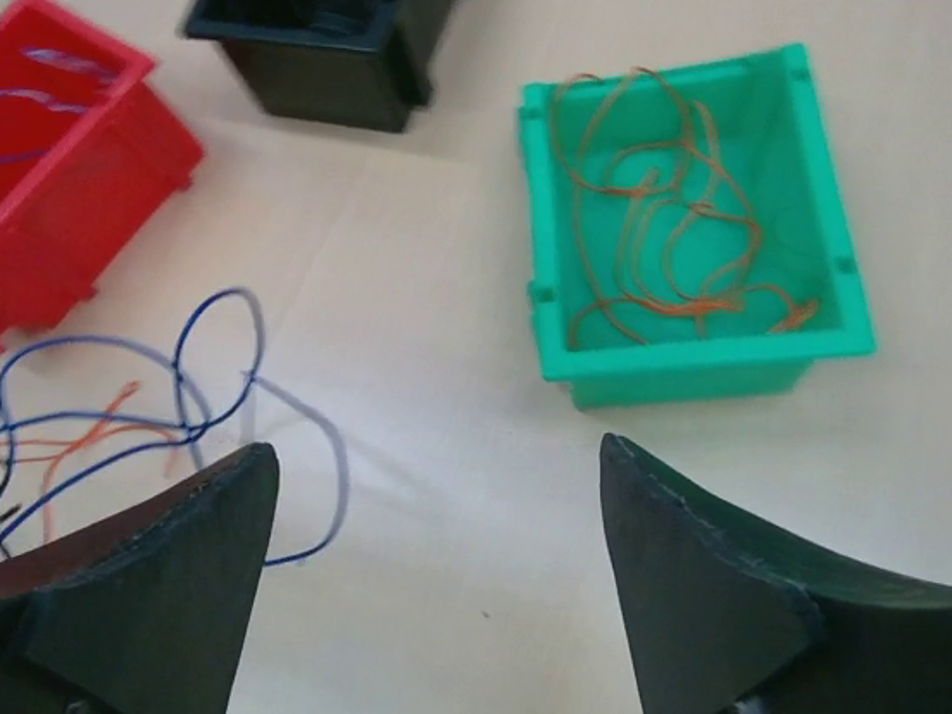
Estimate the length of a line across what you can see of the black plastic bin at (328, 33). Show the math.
Actual size: about 13.3 cm
Edges: (199, 39), (437, 39)
Apparent size = 437 - 199 = 238 px
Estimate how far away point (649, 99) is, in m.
0.34
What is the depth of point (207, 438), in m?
0.37
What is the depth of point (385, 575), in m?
0.33
